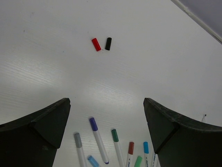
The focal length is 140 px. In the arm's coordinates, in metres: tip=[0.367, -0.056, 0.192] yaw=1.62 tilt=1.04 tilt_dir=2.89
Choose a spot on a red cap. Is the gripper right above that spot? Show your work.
Red cap: pixel (96, 43)
Where the gripper would land: (75, 98)
Error right in the image ≈ 0.045 m
Error up in the image ≈ 0.129 m
Image right, in the arm's axes = (cos(yaw), sin(yaw)) = (cos(1.62), sin(1.62)) = (-0.049, 0.999)
Image up, in the arm's axes = (-sin(yaw), cos(yaw)) = (-0.999, -0.049)
Move = error right × image right + error up × image up = 0.045 × (-0.049, 0.999) + 0.129 × (-0.999, -0.049) = (-0.131, 0.039) m
Target = tip + move = (0.367, -0.056) + (-0.131, 0.039) = (0.236, -0.017) m
Length of the move = √((-0.131)² + 0.039²) = 0.137 m
Lined up (within 0.02 m)? 0.137 ≥ 0.02, so no
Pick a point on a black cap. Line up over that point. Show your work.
Black cap: pixel (108, 43)
Where the gripper would land: (75, 98)
Error right in the image ≈ 0.077 m
Error up in the image ≈ 0.136 m
Image right, in the arm's axes = (cos(yaw), sin(yaw)) = (cos(1.62), sin(1.62)) = (-0.049, 0.999)
Image up, in the arm's axes = (-sin(yaw), cos(yaw)) = (-0.999, -0.049)
Move = error right × image right + error up × image up = 0.077 × (-0.049, 0.999) + 0.136 × (-0.999, -0.049) = (-0.140, 0.070) m
Target = tip + move = (0.367, -0.056) + (-0.140, 0.070) = (0.227, 0.014) m
Length of the move = √((-0.140)² + 0.070²) = 0.157 m
Already lined up (within 0.02 m)? 0.157 ≥ 0.02, so no
